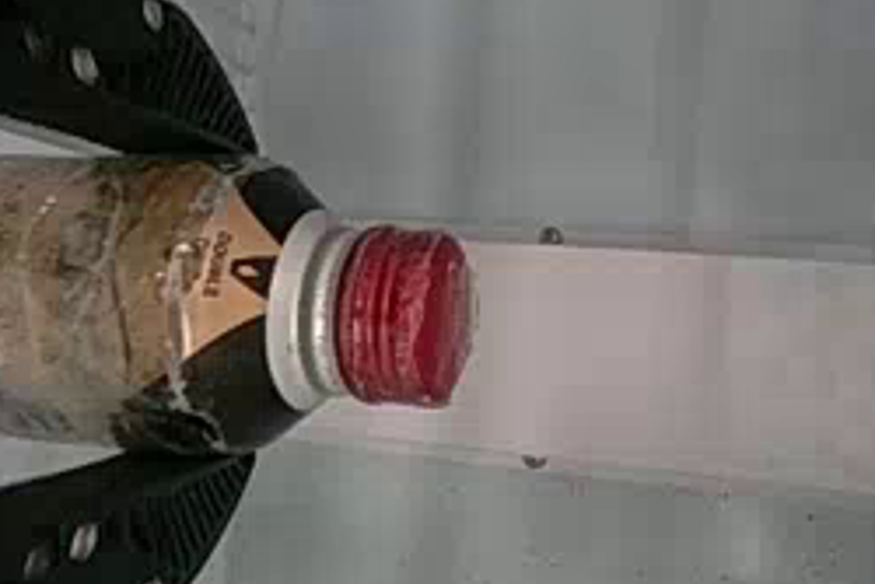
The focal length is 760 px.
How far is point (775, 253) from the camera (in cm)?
29.3
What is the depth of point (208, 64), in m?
0.163
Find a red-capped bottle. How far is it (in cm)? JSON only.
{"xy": [131, 302], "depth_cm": 14.2}
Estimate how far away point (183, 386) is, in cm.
14.4
